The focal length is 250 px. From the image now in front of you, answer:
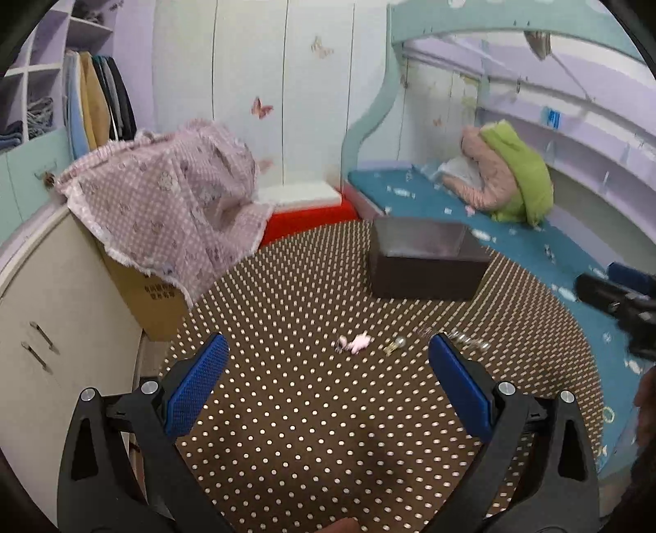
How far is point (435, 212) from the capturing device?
1.161 meters

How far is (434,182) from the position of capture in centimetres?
150.6

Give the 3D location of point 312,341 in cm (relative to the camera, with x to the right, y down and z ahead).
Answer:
(-1.6, 8.0, 25.0)

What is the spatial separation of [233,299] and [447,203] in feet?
4.262

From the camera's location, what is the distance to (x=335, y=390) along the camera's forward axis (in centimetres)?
20.6

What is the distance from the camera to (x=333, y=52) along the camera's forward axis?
107.5 cm

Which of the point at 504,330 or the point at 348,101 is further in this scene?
the point at 348,101

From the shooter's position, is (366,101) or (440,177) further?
(440,177)

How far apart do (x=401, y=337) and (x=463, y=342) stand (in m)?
0.076

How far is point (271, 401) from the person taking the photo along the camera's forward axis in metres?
0.194

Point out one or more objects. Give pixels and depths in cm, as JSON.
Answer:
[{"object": "pink clip", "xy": [356, 343], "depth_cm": 23.9}, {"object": "brown polka-dot table", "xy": [307, 410], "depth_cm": 18.9}, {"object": "pink cloth", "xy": [172, 197], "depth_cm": 62.7}, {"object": "silver pearl hairpin", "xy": [467, 340], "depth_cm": 24.2}, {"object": "dark open box", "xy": [426, 263], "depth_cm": 26.4}, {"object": "cardboard box", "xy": [151, 299], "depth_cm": 84.5}]

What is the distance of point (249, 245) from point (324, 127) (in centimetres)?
84.1

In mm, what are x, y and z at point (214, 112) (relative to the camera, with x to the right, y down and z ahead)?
(-632, -837, 1106)

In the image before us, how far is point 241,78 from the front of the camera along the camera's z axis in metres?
1.040

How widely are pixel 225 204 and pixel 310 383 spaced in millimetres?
958

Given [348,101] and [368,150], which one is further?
[368,150]

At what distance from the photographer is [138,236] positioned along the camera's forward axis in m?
0.648

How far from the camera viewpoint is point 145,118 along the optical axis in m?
0.908
